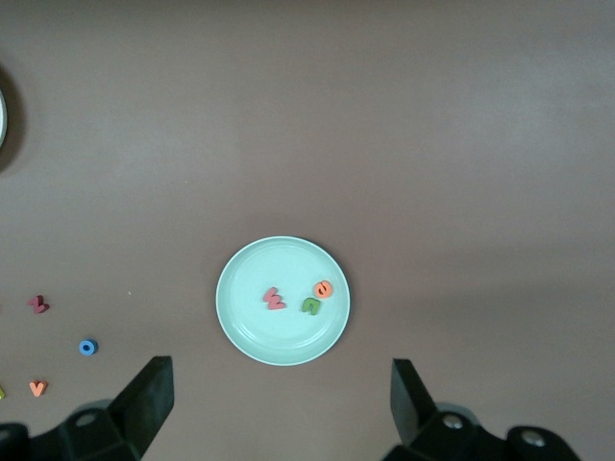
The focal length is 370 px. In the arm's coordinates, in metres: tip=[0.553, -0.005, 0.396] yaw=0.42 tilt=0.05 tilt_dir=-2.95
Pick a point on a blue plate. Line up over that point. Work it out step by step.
Blue plate: at (281, 336)
Where the gripper would land: (312, 246)
Offset right in the picture ≈ -0.051 m
Offset up in the picture ≈ -0.145 m
Picture right, in the arm's axes = (cos(yaw), sin(yaw)) = (cos(0.42), sin(0.42)) = (0.913, 0.408)
Picture up, in the arm's axes = (-sin(yaw), cos(yaw)) = (-0.408, 0.913)
Move = offset right × picture right + offset up × picture up = -0.051 × (0.913, 0.408) + (-0.145) × (-0.408, 0.913) = (0.013, -0.153) m
Goal = tip + move = (0.553, -0.005) + (0.013, -0.153) = (0.566, -0.158) m
Length of the move = √(0.013² + (-0.153)²) = 0.154 m
Lined up before the move (within 0.02 m)? 0.154 ≥ 0.02, so no
